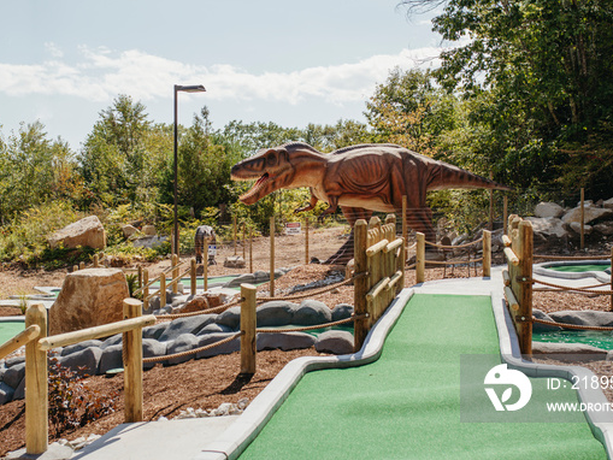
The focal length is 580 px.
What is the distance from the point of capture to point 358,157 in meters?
12.2

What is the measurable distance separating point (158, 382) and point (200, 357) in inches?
32.2

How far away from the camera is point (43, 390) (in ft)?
12.7

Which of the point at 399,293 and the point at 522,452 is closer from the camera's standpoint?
the point at 522,452

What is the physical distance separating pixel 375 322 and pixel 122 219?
22474 millimetres

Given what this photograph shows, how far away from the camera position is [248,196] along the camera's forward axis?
11.7 metres

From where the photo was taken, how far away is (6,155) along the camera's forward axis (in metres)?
30.6

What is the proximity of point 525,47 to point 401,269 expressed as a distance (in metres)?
10.8

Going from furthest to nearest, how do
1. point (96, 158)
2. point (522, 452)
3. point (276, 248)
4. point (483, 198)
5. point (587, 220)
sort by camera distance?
point (96, 158) > point (276, 248) > point (483, 198) > point (587, 220) > point (522, 452)

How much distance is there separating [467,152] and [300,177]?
925 centimetres

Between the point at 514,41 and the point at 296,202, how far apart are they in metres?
11.7

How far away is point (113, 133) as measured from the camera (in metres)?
42.2

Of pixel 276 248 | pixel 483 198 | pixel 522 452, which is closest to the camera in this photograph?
pixel 522 452

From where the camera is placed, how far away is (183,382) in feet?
18.5

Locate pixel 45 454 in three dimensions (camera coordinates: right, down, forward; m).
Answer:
(-1.76, 1.51, 3.84)

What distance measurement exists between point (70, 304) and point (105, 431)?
565cm

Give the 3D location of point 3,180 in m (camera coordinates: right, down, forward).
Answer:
(-16.00, -2.63, 29.56)

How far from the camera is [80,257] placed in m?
22.8

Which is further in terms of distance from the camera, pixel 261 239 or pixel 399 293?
pixel 261 239

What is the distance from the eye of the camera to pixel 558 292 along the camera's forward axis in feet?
30.4

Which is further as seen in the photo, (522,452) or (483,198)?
(483,198)

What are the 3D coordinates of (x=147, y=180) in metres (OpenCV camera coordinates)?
(-9.03, -2.84, 32.32)

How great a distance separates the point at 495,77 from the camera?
17.4m
